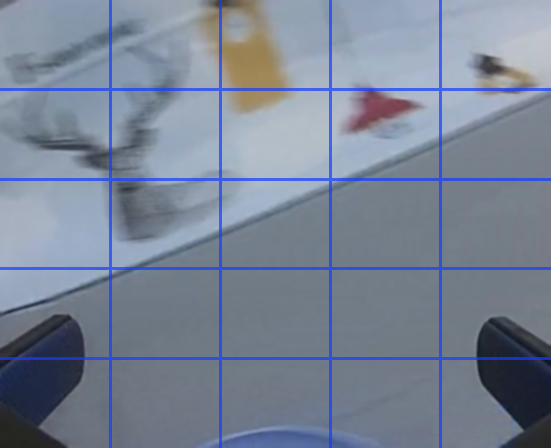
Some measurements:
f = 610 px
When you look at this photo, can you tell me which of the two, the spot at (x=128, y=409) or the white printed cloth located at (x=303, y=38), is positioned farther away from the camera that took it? white printed cloth located at (x=303, y=38)
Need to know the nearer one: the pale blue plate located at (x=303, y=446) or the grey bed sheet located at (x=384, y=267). pale blue plate
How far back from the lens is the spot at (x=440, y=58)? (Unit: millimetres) 608
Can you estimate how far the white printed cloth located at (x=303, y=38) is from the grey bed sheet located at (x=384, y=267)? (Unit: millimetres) 260
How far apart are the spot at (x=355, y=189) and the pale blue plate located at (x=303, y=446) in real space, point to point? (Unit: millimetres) 247
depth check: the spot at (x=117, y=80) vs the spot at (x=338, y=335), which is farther spot at (x=117, y=80)
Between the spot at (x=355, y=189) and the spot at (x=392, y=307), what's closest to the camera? spot at (x=392, y=307)
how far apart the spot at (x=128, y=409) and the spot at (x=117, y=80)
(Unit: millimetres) 317
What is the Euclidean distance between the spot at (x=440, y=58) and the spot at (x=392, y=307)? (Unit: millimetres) 303
